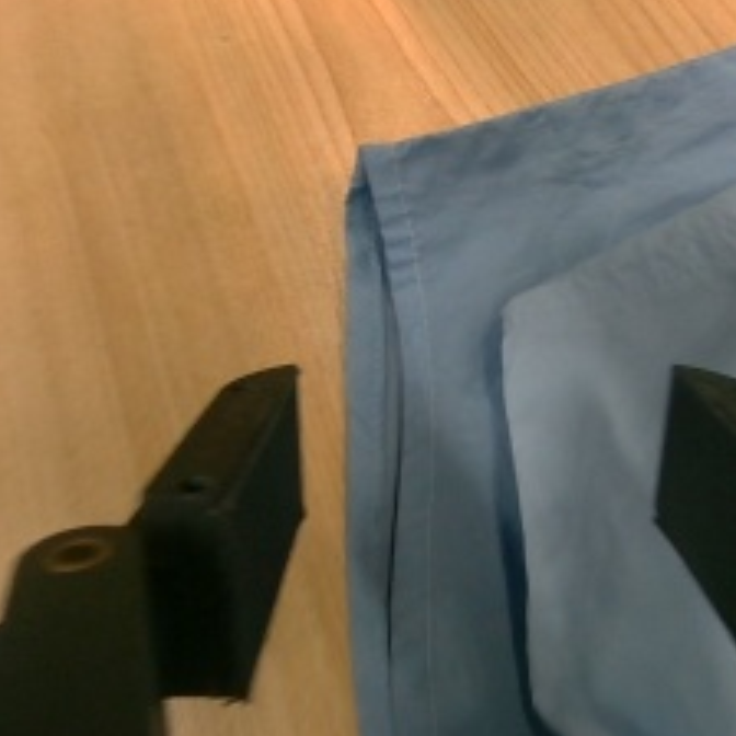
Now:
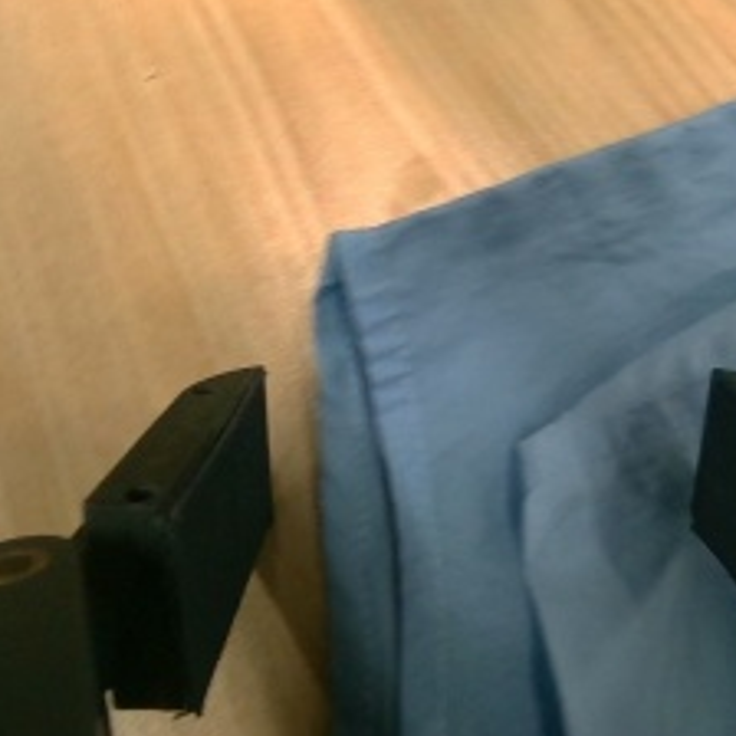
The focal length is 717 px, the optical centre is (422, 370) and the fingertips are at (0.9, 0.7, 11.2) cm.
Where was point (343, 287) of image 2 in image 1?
[368, 189]
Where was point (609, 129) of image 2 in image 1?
[594, 83]
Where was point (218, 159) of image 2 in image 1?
[276, 101]
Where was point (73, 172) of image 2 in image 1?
[162, 109]
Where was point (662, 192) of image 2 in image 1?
[630, 131]
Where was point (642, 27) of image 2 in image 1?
[630, 3]
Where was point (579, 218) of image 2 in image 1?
[560, 149]
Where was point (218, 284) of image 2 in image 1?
[274, 199]
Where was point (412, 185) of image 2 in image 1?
[430, 125]
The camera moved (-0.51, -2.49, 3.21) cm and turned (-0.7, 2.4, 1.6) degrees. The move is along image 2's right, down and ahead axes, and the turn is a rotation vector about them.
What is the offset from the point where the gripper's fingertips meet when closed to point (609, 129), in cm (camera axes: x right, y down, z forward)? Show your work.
Match in image 1: (594, 83)
Lens distortion: small
Without the rotation = (594, 83) rotated by (0.7, -2.4, -1.6) degrees = (555, 71)
Disparity in y = 71 − 129 = -58 px
Pixels from centre = 71 − 370 = -299 px
Depth = (focal length × move down − pixels from centre × move ahead) ÷ disparity = (717 × (-2.49) − (-299) × 3.21) ÷ (-58) = (-1785.33 − (-959.79)) ÷ (-58) = -825.54 ÷ (-58) = 14.2 cm
Right of the camera = (x − centre x) × depth ÷ focal length = (609 − 422) × 14.2 ÷ 717 = 3.7 cm
Down from the camera = (y − centre y) × depth ÷ focal length = (129 − 370) × 14.2 ÷ 717 = -4.8 cm
From the fingertips = (right, down, depth) − fingertips = (3.7, -4.8, 14.2) − (0.9, 0.7, 11.2) = (2.8, -5.5, 3.0) cm
Would the fingertips close on that exact spot? no
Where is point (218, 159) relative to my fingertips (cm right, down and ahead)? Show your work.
Match in image 1: (276, 101)
Lens distortion: small
Without the rotation = (276, 101) rotated by (0.7, -2.4, -1.6) degrees = (236, 93)
Disparity in y = 93 − 159 = -66 px
Pixels from centre = 93 − 370 = -277 px
Depth = (focal length × move down − pixels from centre × move ahead) ÷ disparity = (717 × (-2.49) − (-277) × 3.21) ÷ (-66) = (-1785.33 − (-889.17)) ÷ (-66) = -896.16 ÷ (-66) = 13.6 cm
Right of the camera = (x − centre x) × depth ÷ focal length = (218 − 422) × 13.6 ÷ 717 = -3.9 cm
Down from the camera = (y − centre y) × depth ÷ focal length = (159 − 370) × 13.6 ÷ 717 = -4.0 cm
From the fingertips = (right, down, depth) − fingertips = (-3.9, -4.0, 13.6) − (0.9, 0.7, 11.2) = (-4.8, -4.7, 2.4) cm
Would the fingertips close on that exact spot? no
